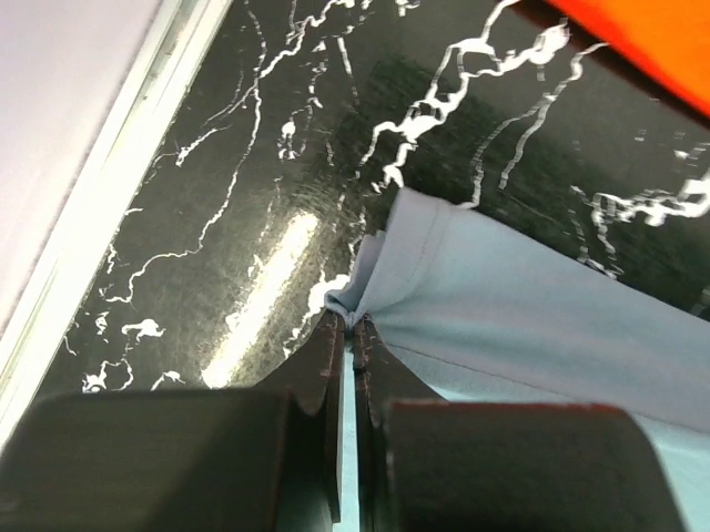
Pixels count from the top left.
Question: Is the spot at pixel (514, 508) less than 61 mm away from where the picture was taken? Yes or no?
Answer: Yes

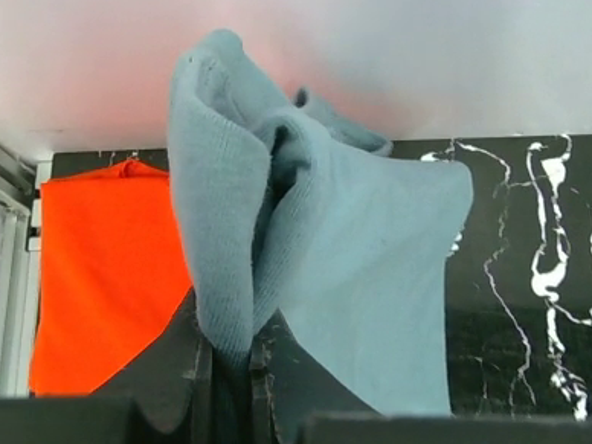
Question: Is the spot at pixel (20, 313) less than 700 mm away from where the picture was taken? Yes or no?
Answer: Yes

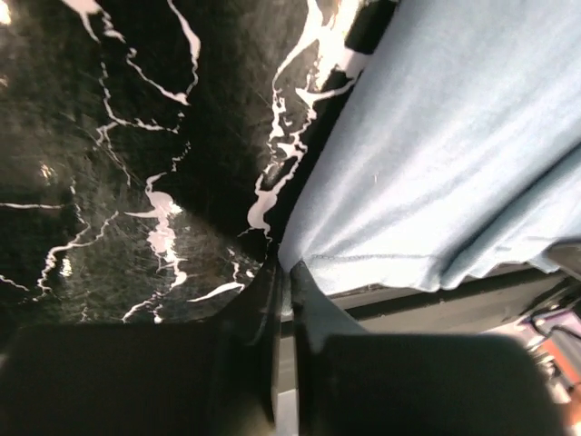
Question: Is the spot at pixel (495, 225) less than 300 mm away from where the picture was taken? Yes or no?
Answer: Yes

